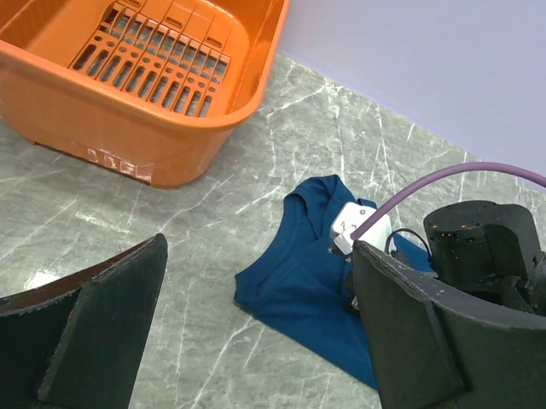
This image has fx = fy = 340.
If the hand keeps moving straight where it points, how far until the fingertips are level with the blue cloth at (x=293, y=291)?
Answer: It's 3.7 inches.
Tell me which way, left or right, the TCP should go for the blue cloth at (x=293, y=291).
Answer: For the blue cloth at (x=293, y=291), it's right.
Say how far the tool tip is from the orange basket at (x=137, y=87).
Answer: The orange basket at (x=137, y=87) is 14.7 inches away.
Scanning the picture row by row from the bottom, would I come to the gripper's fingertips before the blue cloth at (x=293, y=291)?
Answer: No.
